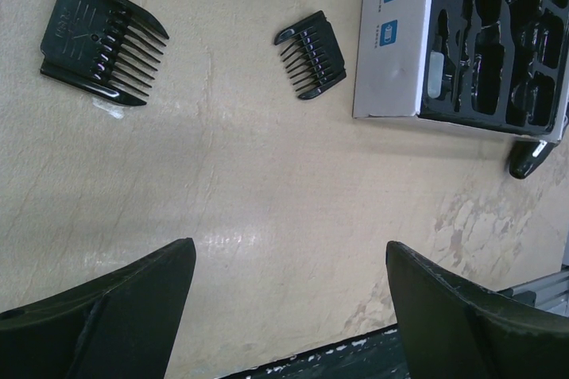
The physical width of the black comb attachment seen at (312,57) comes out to 42 millimetres.
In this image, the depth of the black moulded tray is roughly 292 millimetres.
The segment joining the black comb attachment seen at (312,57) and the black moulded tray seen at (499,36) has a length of 178 millimetres.
